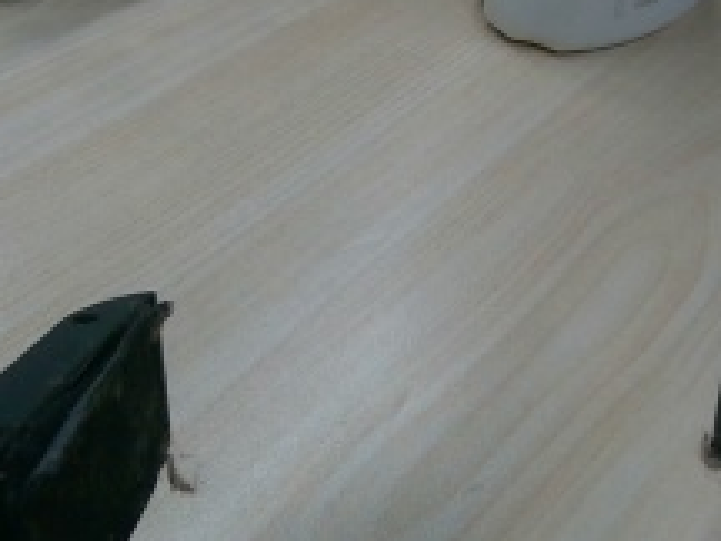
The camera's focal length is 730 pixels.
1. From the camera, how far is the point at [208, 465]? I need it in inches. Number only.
5.5
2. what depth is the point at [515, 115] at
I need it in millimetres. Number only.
210
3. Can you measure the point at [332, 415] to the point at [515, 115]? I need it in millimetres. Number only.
109
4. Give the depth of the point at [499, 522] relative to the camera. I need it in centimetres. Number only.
13.9
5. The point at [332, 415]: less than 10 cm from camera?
no
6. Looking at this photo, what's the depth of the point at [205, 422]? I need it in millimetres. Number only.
146
